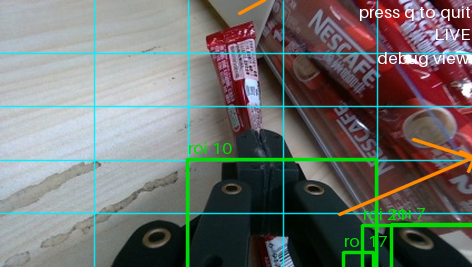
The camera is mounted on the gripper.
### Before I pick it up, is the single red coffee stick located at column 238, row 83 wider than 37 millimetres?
No.

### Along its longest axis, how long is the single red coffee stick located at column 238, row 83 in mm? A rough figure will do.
Somewhere around 44 millimetres.

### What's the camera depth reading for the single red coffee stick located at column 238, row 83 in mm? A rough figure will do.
It's about 102 millimetres away.

